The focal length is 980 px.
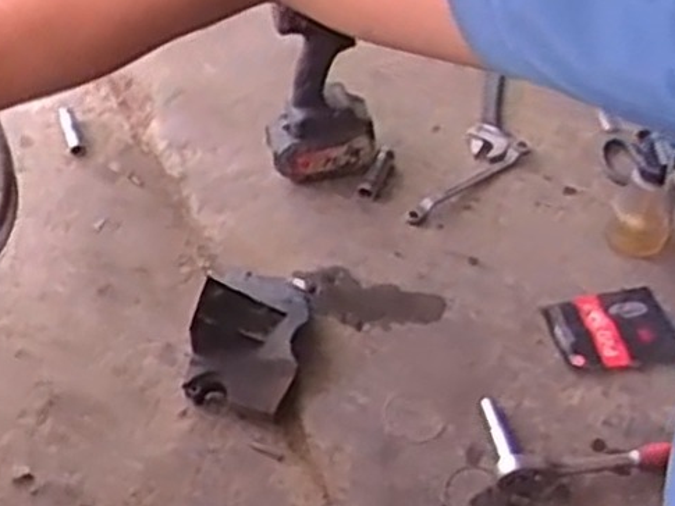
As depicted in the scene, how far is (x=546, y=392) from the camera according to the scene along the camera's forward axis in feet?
3.483

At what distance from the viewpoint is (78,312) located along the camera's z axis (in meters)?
1.123

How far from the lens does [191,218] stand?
1.225 meters

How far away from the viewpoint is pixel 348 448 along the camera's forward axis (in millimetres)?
1005

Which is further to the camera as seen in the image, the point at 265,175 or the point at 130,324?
the point at 265,175

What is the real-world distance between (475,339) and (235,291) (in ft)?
0.897

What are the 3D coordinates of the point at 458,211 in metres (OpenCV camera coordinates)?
(0.148, -0.049, 1.242)

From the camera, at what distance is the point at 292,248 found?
1.204 m

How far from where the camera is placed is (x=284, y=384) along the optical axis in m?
1.031

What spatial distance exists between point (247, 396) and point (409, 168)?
1.324 feet

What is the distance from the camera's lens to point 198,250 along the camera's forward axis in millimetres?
1201

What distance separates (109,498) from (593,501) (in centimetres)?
48.2

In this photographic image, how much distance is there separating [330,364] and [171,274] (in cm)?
24.0

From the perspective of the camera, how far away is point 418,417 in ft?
3.394

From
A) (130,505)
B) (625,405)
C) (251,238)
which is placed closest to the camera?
(130,505)

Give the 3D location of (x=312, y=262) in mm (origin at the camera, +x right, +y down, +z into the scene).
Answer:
(-31, 11, 1198)

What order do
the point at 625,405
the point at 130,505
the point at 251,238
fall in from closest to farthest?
1. the point at 130,505
2. the point at 625,405
3. the point at 251,238

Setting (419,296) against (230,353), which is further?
(419,296)

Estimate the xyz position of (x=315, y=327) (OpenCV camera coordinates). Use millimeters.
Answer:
(-25, 82, 1090)

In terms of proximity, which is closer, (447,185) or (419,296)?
(419,296)

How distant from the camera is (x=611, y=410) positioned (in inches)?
41.54

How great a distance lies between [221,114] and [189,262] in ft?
0.974

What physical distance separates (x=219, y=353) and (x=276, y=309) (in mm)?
81
